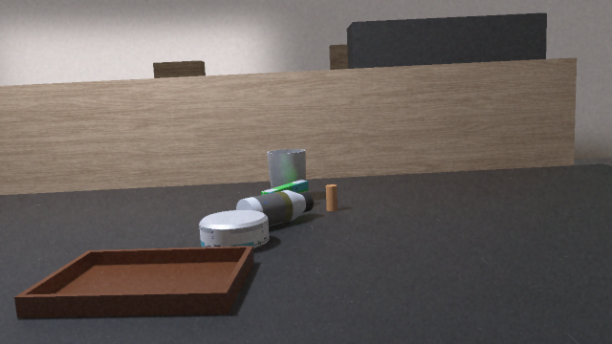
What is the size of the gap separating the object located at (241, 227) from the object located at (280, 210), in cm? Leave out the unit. 0.4
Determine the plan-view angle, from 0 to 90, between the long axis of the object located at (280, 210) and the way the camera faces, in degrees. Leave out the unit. 50
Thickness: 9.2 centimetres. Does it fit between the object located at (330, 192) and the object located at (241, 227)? yes
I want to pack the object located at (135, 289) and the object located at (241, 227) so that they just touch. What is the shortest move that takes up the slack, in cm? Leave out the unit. 3.0
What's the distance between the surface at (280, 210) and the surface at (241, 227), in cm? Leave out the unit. 11.7
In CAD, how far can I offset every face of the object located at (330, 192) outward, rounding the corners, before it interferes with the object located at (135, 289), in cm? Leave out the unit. 24.9
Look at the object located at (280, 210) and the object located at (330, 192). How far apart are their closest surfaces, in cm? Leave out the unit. 4.2
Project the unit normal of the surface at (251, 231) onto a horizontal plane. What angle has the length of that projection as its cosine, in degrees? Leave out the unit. 1
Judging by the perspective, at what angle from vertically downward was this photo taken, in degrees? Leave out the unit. 81
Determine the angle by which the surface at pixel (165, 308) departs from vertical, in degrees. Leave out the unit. 0
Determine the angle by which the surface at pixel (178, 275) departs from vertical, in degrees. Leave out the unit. 90
